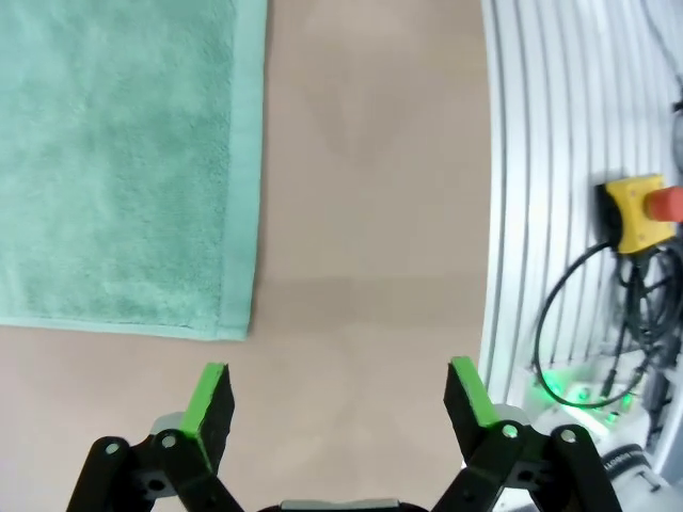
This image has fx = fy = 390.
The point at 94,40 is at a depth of 0.182 m.
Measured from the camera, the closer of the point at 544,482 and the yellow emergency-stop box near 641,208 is the point at 544,482.
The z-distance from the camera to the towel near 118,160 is 0.200 m.
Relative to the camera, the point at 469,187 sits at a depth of 0.221 m.
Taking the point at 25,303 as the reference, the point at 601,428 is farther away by 0.133 m.
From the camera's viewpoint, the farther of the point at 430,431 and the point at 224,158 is the point at 430,431.
